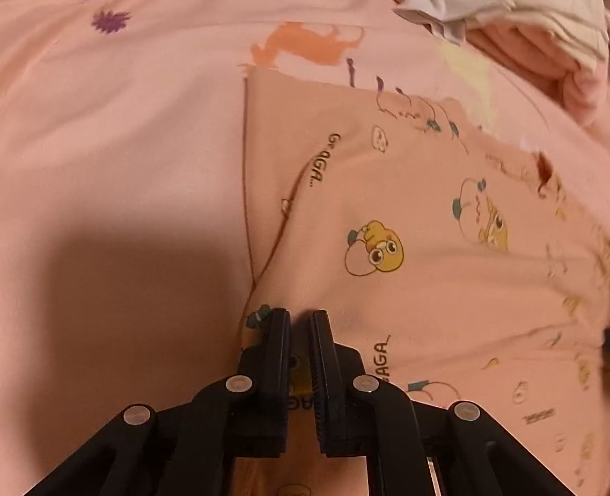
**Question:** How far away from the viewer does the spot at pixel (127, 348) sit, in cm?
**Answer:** About 9.2 centimeters.

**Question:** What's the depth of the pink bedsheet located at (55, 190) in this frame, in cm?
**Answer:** About 9.7 centimeters.

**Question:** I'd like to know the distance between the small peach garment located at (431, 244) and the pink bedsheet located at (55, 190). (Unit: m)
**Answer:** About 0.164 meters.

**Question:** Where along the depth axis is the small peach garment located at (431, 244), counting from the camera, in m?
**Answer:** About 0.150 meters.

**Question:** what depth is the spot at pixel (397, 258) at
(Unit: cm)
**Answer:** About 14.0 centimeters.

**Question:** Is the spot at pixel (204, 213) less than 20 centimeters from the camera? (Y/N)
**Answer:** Y.

